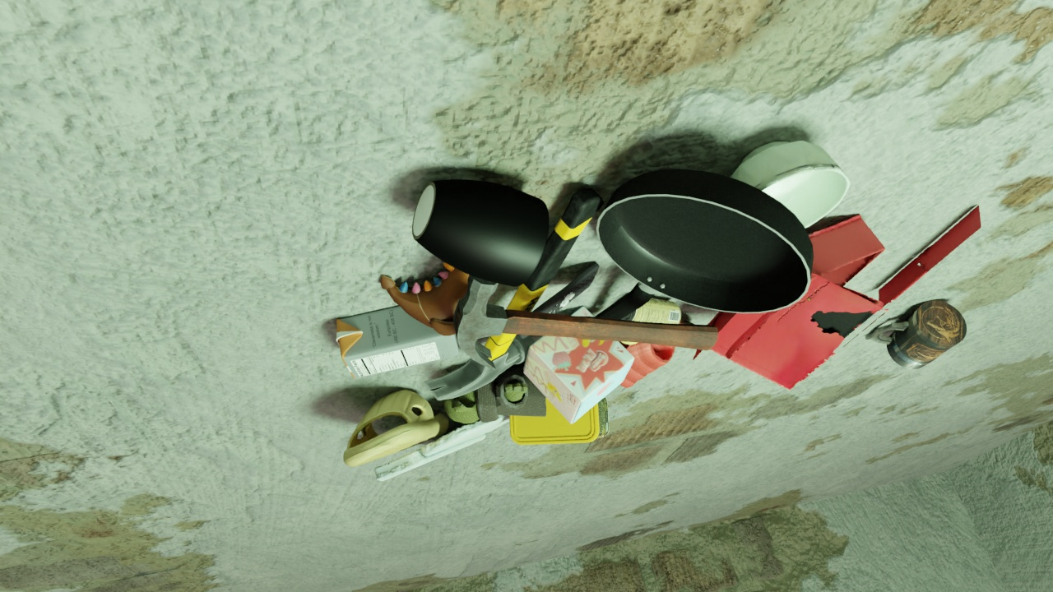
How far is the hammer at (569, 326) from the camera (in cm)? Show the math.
Edges: (466, 296), (712, 346)
Actual size across the line of sight ≈ 26.2 cm
Apparent size = √((712 − 466)² + (346 − 296)²) = 251 px
Focal length ≈ 750 px
Depth = focal length × actual size / apparent size = 750 × 26.2 / 251 = 78.3 cm
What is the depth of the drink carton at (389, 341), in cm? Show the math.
Edges: (342, 360), (455, 337)
Actual size across the line of sight ≈ 12.8 cm
Apparent size = √((455 − 342)² + (360 − 337)²) = 115 px
Depth = focal length × actual size / apparent size = 750 × 12.8 / 115 = 83.5 cm
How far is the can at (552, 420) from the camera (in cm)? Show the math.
Edges: (509, 425), (608, 420)
Actual size across the line of sight ≈ 14.7 cm
Apparent size = √((608 − 509)² + (425 − 420)²) = 99 px
Depth = focal length × actual size / apparent size = 750 × 14.7 / 99 = 111.4 cm
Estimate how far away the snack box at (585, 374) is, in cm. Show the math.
Edges: (551, 404), (620, 342)
Actual size across the line of sight ≈ 11.5 cm
Apparent size = √((620 − 551)² + (404 − 342)²) = 93 px
Depth = focal length × actual size / apparent size = 750 × 11.5 / 93 = 92.7 cm
